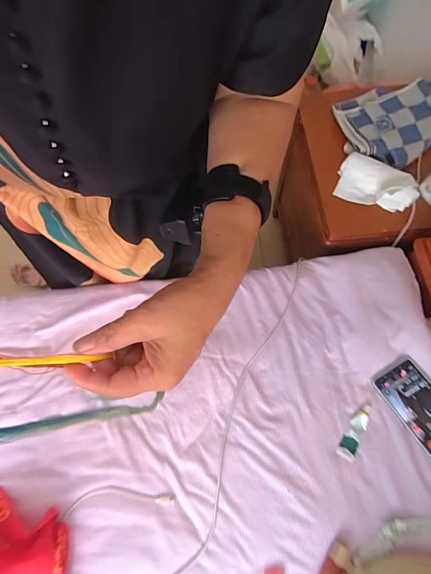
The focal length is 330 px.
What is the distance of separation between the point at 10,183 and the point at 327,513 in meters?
0.597

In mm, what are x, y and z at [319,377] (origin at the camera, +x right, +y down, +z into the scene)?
(184, 164, 573)

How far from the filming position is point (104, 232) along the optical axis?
0.444 meters

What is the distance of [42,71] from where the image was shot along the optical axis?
0.190 metres

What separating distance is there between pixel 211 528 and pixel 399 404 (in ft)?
1.214

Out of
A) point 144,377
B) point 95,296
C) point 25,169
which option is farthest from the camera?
point 95,296

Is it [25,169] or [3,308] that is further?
[3,308]

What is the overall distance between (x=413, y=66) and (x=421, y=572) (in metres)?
1.300

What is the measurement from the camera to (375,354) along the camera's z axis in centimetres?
58.3

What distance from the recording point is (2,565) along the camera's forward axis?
0.410 meters

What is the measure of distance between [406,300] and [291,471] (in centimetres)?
36.9

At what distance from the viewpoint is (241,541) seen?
1.565 feet

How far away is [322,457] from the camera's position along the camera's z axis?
1.703 ft

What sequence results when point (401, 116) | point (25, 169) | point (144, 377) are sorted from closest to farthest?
point (144, 377)
point (25, 169)
point (401, 116)

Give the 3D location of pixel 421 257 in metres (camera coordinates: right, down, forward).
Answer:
(0.394, -0.053, 0.641)

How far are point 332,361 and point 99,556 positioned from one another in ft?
1.607

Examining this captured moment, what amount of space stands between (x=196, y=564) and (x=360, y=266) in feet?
1.929

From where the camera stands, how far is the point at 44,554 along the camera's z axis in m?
0.437

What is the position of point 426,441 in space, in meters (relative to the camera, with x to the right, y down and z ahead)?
(0.344, 0.254, 0.520)

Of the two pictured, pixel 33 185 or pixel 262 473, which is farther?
pixel 262 473

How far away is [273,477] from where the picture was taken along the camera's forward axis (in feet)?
1.658

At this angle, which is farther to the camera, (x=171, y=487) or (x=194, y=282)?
(x=171, y=487)

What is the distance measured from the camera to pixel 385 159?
775 millimetres
